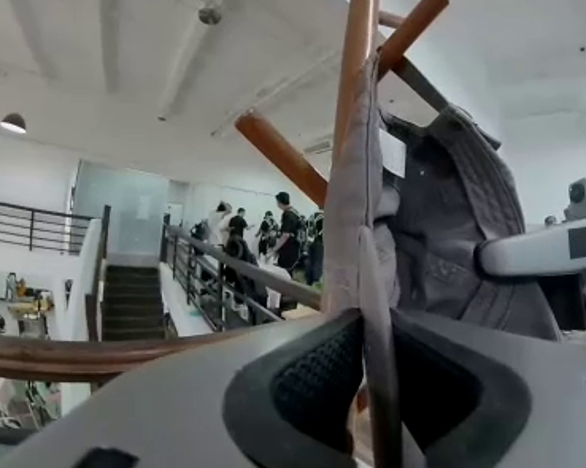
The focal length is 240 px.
Operator: Tell me how far into the scene the point at (x=183, y=302) sits, measured from the camera. Report lengths in cm.
Robot: 342 cm
Operator: What's the distance to the point at (x=261, y=2) from the camera position? Report lengths in cm.
Robot: 188 cm
Operator: Say the depth of the point at (x=443, y=57). Report lengths in cm.
Robot: 118 cm
Operator: Depth estimate for the point at (x=223, y=67), please. Report lengths in cm.
Robot: 320 cm
Operator: Which one is deeper in the image, the point at (x=240, y=151) or the point at (x=426, y=16)?
Robot: the point at (x=240, y=151)
Operator: what is distance of the point at (x=165, y=183) to the camera
Report lengths in cm.
Robot: 633 cm
Operator: Distance, the point at (x=240, y=151) to the point at (x=183, y=302)? Report lengths in cm.
Robot: 429 cm
